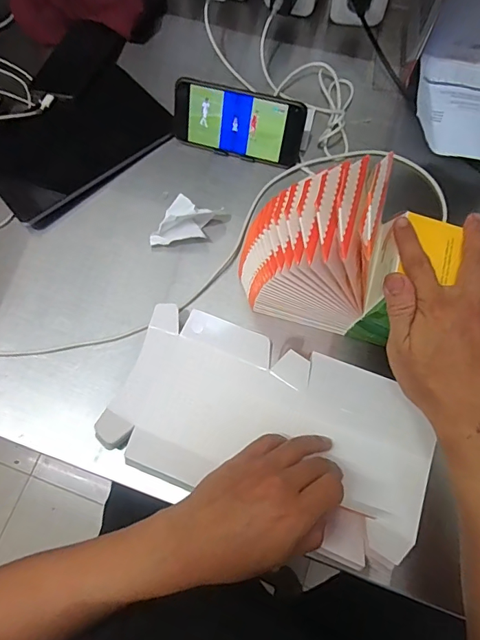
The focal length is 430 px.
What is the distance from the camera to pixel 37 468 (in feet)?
4.13

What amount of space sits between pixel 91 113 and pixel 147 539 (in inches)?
22.29

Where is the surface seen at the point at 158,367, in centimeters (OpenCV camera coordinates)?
(-9.0, 5.3, 48.0)

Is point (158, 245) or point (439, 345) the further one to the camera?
point (158, 245)

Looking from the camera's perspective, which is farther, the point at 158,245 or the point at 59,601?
the point at 158,245

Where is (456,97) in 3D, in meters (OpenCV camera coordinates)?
(0.288, -0.296, 0.578)

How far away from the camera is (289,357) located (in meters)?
0.47

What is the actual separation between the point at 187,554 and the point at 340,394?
21.8cm

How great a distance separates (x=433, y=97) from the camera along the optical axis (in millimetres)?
584

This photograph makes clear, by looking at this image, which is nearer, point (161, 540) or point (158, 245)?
point (161, 540)

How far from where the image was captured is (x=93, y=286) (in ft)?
1.75

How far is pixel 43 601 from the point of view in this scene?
342mm

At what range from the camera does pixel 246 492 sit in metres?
0.35

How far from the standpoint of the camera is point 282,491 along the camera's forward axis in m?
0.35

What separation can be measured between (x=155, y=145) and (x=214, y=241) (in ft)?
0.55

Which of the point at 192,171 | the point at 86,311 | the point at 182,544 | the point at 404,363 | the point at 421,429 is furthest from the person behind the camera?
the point at 192,171

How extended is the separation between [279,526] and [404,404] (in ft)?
0.64

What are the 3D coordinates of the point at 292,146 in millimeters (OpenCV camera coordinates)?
(69, -228, 572)

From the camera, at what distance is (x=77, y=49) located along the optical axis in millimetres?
646

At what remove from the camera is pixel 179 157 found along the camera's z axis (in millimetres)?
598

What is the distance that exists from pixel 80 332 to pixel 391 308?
348 mm

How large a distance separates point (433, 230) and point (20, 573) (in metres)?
0.48

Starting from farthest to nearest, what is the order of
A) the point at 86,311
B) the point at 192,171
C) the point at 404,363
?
the point at 192,171
the point at 86,311
the point at 404,363
